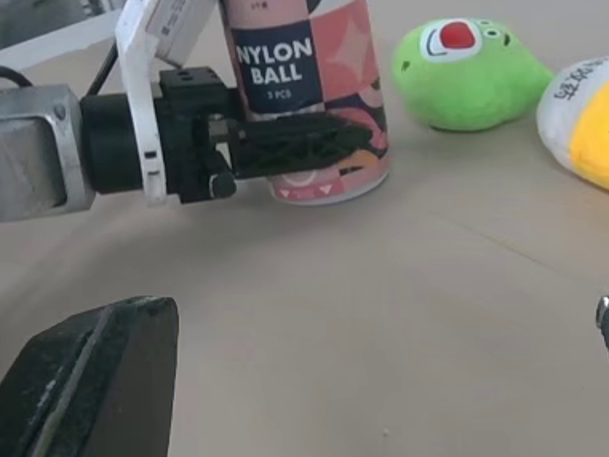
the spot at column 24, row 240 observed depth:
0.37 meters
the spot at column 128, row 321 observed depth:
0.08 meters
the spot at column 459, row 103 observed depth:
0.35 meters
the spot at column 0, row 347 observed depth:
0.29 meters
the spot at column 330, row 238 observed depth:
0.31 meters
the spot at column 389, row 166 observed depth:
0.35 meters
